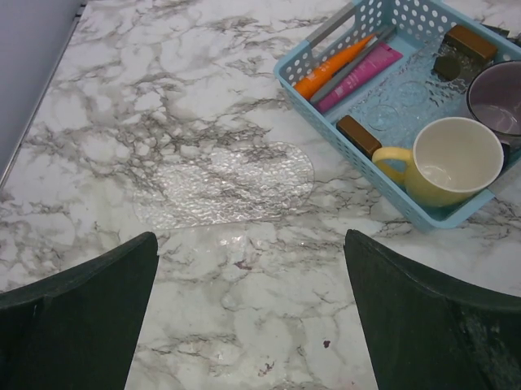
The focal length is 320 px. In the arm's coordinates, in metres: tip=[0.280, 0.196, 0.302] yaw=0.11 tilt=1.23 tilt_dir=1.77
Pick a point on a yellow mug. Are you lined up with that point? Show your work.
Yellow mug: at (452, 162)
Going straight down, the gripper lands at: (318, 286)
Gap right in the picture ≈ 0.160 m
Gap up in the picture ≈ 0.116 m
Picture right, in the arm's axes = (cos(yaw), sin(yaw)) = (cos(0.11), sin(0.11)) = (0.994, 0.110)
Picture up, in the arm's axes = (-sin(yaw), cos(yaw)) = (-0.110, 0.994)
Move = gap right · picture right + gap up · picture up = 0.160 · (0.994, 0.110) + 0.116 · (-0.110, 0.994) = (0.146, 0.133) m
Target = tip + move = (0.280, 0.196) + (0.146, 0.133) = (0.426, 0.329) m
Length of the move = √(0.146² + 0.133²) = 0.197 m
Lined up (within 0.02 m)? 0.197 ≥ 0.02, so no
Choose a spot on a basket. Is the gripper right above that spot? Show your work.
Basket: at (313, 110)
Going straight down, the gripper lands at: (318, 286)
Gap right in the picture ≈ 0.019 m
Gap up in the picture ≈ 0.203 m
Picture right, in the arm's axes = (cos(yaw), sin(yaw)) = (cos(0.11), sin(0.11)) = (0.994, 0.110)
Picture up, in the arm's axes = (-sin(yaw), cos(yaw)) = (-0.110, 0.994)
Move = gap right · picture right + gap up · picture up = 0.019 · (0.994, 0.110) + 0.203 · (-0.110, 0.994) = (-0.003, 0.204) m
Target = tip + move = (0.280, 0.196) + (-0.003, 0.204) = (0.277, 0.400) m
Length of the move = √((-0.003)² + 0.204²) = 0.204 m
Lined up (within 0.02 m)? 0.204 ≥ 0.02, so no
